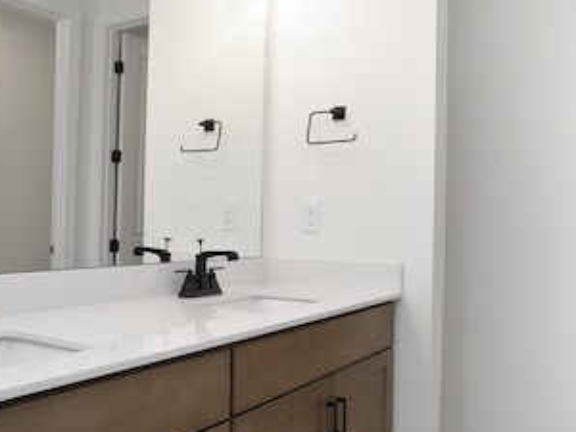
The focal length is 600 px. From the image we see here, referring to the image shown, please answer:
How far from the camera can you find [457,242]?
2689 millimetres

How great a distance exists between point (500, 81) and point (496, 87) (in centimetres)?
3

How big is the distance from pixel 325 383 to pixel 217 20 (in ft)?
4.35

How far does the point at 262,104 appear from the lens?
229 cm

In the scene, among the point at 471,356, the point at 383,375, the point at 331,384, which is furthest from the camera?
the point at 471,356

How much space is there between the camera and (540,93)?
2.50 meters

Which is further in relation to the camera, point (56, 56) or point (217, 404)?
point (56, 56)

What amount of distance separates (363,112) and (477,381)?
1.33 m

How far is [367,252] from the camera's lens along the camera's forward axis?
6.81 feet

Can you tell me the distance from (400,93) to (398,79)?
1.8 inches

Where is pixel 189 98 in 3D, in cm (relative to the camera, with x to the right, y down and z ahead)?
(-34, -40, 208)

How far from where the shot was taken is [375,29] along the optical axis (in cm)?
207

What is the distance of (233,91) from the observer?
7.28ft

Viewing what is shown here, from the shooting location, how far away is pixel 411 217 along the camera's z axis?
1.99m

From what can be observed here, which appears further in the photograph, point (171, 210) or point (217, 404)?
point (171, 210)

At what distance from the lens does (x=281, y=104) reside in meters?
2.29

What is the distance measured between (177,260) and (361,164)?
709 millimetres

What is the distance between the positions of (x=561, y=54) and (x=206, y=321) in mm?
1912

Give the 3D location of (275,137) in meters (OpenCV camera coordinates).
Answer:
(-0.04, -0.30, 2.30)

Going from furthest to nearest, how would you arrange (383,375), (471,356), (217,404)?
(471,356) → (383,375) → (217,404)

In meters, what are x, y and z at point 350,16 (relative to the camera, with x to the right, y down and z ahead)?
(0.22, -0.71, 2.13)

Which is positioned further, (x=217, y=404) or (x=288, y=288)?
(x=288, y=288)

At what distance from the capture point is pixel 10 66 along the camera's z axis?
1523mm
